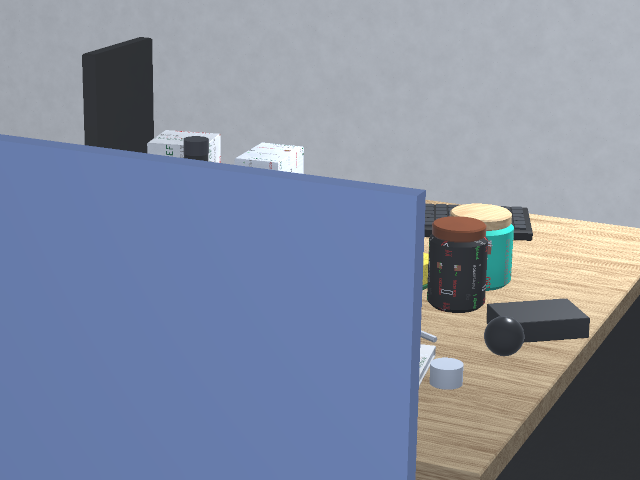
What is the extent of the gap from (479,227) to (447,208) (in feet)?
1.37

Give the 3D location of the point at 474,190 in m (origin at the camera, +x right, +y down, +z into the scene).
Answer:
(0.542, -0.174, 5.431)

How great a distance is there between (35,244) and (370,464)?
354 millimetres

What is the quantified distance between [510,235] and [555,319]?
0.20 m

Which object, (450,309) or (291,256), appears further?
(450,309)

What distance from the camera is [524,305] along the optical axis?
6.215 ft

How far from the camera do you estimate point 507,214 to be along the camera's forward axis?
6.624 feet

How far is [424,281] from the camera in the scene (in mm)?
2020

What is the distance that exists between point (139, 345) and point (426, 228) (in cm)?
95.5

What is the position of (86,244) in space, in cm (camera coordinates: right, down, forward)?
(-20.2, 0.4, 134.0)

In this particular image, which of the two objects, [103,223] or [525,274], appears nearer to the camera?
[103,223]

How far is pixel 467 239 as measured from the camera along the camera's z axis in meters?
1.91

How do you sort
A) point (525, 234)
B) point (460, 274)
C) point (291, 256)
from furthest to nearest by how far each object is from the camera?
point (525, 234)
point (460, 274)
point (291, 256)

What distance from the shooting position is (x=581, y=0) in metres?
5.08

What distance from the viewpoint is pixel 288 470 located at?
51.82 inches

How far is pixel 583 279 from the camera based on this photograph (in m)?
2.07

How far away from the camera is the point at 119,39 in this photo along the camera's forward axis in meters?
5.91
